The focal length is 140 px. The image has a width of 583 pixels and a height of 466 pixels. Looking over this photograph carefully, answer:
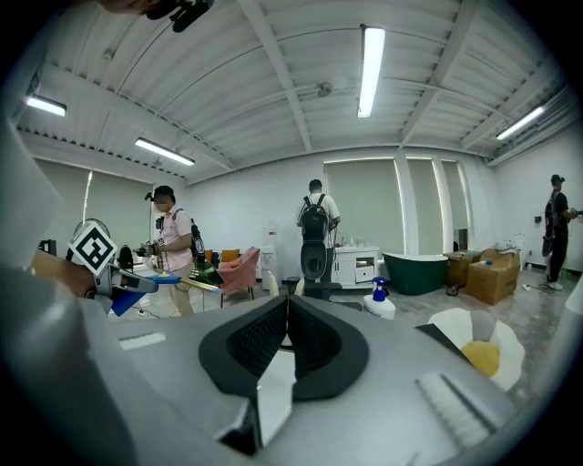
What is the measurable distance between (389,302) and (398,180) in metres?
2.945

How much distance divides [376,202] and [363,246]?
892 mm

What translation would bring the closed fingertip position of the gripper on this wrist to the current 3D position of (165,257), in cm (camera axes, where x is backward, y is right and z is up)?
(-87.9, -111.1, -19.6)

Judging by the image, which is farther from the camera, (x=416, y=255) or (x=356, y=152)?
(x=356, y=152)

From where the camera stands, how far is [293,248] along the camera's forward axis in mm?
2626

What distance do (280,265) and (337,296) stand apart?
1.218 meters

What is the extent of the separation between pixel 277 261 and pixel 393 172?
2865 mm

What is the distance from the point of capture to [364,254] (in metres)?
1.873

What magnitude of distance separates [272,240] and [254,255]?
59.9 cm

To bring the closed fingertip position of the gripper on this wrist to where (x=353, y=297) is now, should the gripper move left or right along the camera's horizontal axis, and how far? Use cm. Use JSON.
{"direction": "right", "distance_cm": 99.0}

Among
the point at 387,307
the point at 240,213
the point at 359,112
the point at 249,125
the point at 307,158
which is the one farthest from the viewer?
the point at 240,213

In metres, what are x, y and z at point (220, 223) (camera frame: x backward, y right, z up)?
(-3.144, -1.658, 0.151)

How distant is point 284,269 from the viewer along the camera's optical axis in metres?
2.650

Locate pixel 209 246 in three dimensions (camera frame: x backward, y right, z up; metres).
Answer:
(-3.242, -2.060, -0.426)

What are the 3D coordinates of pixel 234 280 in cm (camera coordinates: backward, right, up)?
(-177.1, -75.6, -70.9)

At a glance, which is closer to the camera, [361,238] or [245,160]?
[361,238]

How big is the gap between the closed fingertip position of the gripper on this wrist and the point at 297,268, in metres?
2.575

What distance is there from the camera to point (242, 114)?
61.90 inches

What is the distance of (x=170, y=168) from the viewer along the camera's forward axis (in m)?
2.670

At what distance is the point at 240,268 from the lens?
70.33 inches

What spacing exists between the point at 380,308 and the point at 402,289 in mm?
2221

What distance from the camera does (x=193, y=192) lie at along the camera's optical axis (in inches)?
136.68

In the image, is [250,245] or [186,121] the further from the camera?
[250,245]

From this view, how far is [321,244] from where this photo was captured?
5.143 ft

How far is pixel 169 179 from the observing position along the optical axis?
9.643 ft

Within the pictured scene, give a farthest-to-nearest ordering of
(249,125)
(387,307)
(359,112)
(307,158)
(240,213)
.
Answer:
1. (240,213)
2. (307,158)
3. (249,125)
4. (359,112)
5. (387,307)

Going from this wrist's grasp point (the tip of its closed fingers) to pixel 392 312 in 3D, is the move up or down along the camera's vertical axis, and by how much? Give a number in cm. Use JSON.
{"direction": "down", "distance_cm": 12.7}
